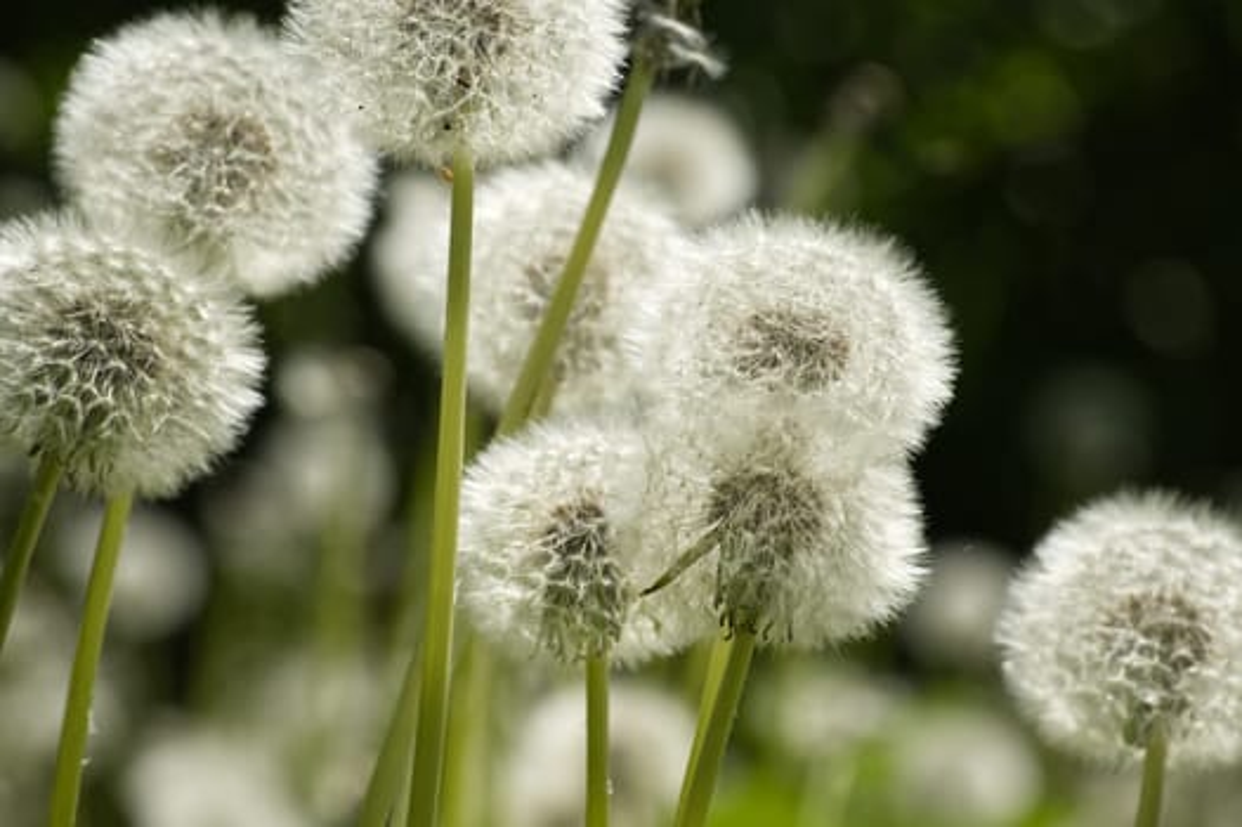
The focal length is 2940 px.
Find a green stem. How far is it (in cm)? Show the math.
Pixel: (577, 256)
Edge pixels: (501, 435), (648, 62)
Apparent size = √((648 - 501)² + (435 - 62)²) = 401 px
True size ≈ 5.2 cm
Depth = focal length · true size / apparent size = 2940 · 5.2 / 401 = 38.1 cm
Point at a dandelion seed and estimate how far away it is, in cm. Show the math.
Pixel: (216, 150)
Edge pixels: (76, 72), (362, 232)
Apparent size = √((362 - 76)² + (232 - 72)²) = 328 px
True size ≈ 4.7 cm
Depth = focal length · true size / apparent size = 2940 · 4.7 / 328 = 42.1 cm
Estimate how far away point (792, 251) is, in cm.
37.9
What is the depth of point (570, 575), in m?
0.367
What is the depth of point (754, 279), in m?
0.375
